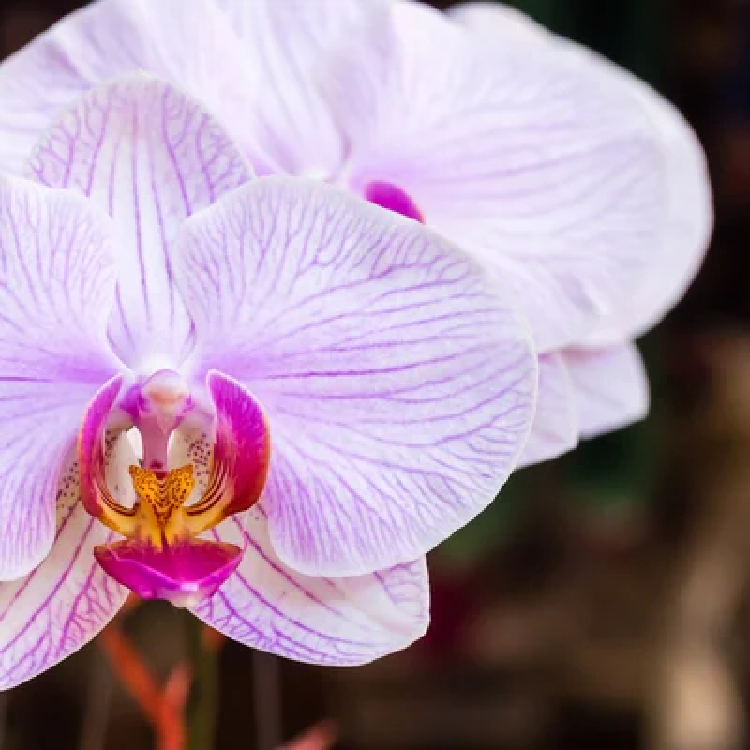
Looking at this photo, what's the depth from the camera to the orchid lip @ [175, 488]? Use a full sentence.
The orchid lip @ [175, 488] has a depth from the camera of 10.1 inches.
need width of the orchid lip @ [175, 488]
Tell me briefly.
Edge to edge, the orchid lip @ [175, 488] spans 0.9 inches.
